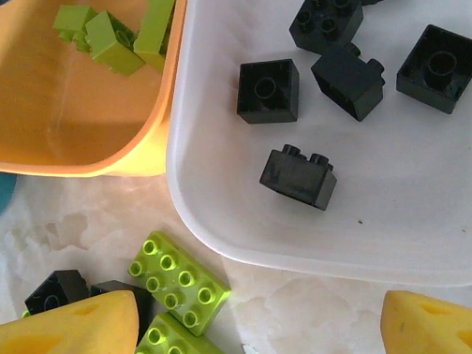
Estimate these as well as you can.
(1) Should a person facing the camera turn right to look at the green lego at (x=152, y=40)?
Solution: yes
(2) If you spun the picture half a turn, which of the green lego at (x=152, y=40) or the lime-green studded lego at (x=194, y=295) would sit lower in the frame?
Solution: the green lego
